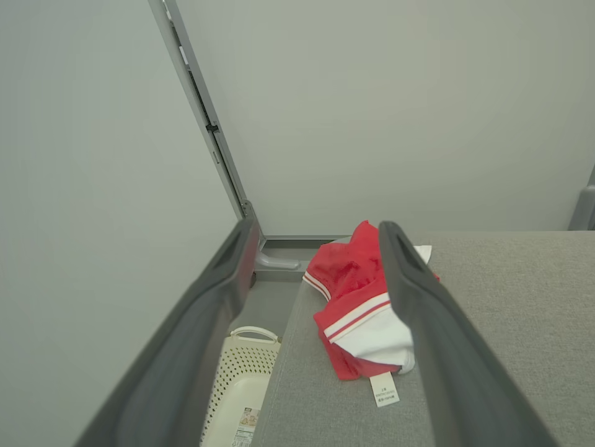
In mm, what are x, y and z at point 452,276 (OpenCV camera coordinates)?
(229, 78, 438)

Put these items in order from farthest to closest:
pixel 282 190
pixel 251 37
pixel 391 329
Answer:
pixel 282 190
pixel 251 37
pixel 391 329

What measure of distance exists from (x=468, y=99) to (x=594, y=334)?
54.3 centimetres

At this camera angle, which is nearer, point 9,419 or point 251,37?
point 9,419

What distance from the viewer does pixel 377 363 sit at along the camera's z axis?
0.342m

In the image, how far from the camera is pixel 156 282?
1.967 ft

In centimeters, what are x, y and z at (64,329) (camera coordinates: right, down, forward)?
(-33.3, 15.2, 43.5)

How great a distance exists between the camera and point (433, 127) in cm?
72.9

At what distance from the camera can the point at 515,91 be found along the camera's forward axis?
0.636 m

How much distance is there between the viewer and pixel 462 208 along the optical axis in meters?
0.845

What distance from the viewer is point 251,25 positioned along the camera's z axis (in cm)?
68.1

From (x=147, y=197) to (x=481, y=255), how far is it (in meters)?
0.597

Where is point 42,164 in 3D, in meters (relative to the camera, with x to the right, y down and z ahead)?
(-0.347, -0.080, 0.407)

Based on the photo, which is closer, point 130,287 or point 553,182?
point 130,287

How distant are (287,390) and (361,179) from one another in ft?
2.038

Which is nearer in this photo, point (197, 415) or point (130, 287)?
point (197, 415)

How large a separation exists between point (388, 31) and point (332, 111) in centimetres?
21.5

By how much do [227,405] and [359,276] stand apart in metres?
0.495

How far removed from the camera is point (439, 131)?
0.731 metres

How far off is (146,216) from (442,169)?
721 mm

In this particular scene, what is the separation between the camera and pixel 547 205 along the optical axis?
0.778m

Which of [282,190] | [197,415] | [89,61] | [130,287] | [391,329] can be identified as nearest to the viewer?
[197,415]

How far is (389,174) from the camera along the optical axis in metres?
0.832
